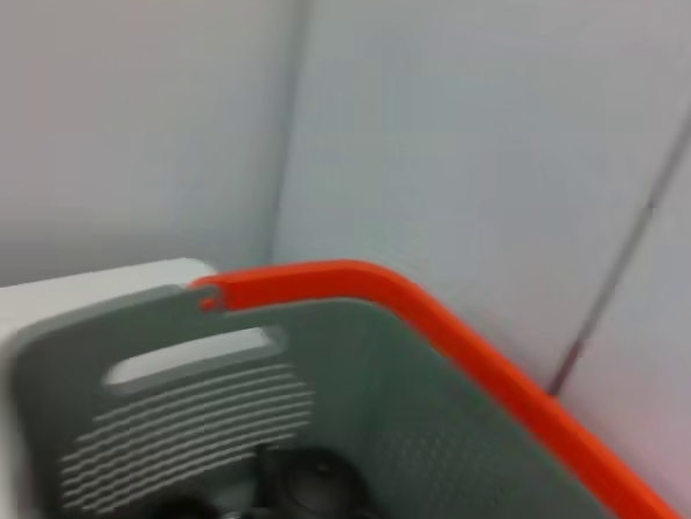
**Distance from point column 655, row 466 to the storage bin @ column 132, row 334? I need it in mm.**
Around 312 millimetres.

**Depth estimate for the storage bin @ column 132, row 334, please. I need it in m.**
Around 0.378 metres.

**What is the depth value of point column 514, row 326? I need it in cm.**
Around 50.0 centimetres.

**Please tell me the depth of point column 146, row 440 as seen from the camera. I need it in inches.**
Around 17.1 inches.

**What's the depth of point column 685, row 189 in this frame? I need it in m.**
Around 0.376 metres.

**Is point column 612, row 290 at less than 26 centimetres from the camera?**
No.

